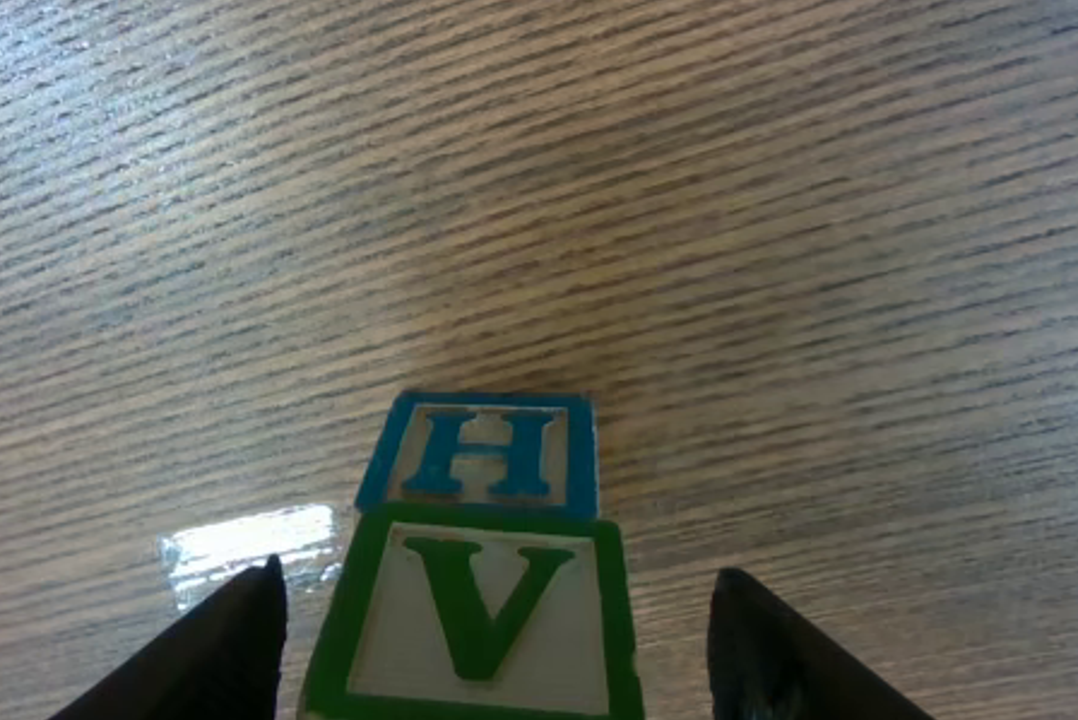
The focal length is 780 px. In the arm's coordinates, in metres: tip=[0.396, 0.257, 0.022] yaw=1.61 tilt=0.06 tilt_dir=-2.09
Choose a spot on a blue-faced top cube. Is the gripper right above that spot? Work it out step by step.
Blue-faced top cube: at (480, 449)
Going straight down, the gripper lands at: (505, 459)
Error right in the image ≈ -0.002 m
Error up in the image ≈ 0.014 m
Image right, in the arm's axes = (cos(yaw), sin(yaw)) = (cos(1.61), sin(1.61)) = (-0.039, 0.999)
Image up, in the arm's axes = (-sin(yaw), cos(yaw)) = (-0.999, -0.039)
Move = error right × image right + error up × image up = -0.002 × (-0.039, 0.999) + 0.014 × (-0.999, -0.039) = (-0.014, -0.003) m
New position = tip + move = (0.396, 0.257) + (-0.014, -0.003) = (0.382, 0.254) m
Length of the move = √((-0.014)² + (-0.003)²) = 0.014 m
Lined up (within 0.02 m)? 0.014 < 0.02, so yes
